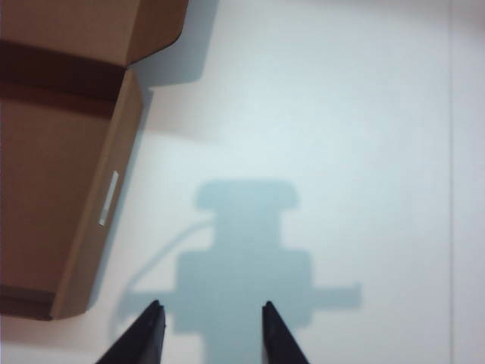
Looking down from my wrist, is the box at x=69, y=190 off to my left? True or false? True.
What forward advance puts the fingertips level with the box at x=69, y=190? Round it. Around 19 cm to go.
